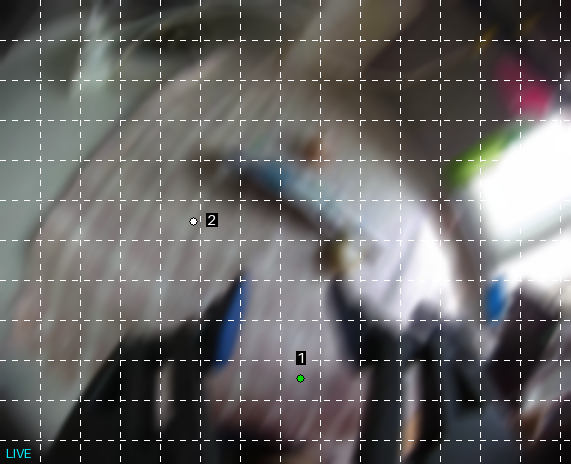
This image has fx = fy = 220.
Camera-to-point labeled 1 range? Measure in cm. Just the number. 15.9
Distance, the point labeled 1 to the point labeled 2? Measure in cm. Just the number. 16.2
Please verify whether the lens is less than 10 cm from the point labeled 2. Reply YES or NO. NO
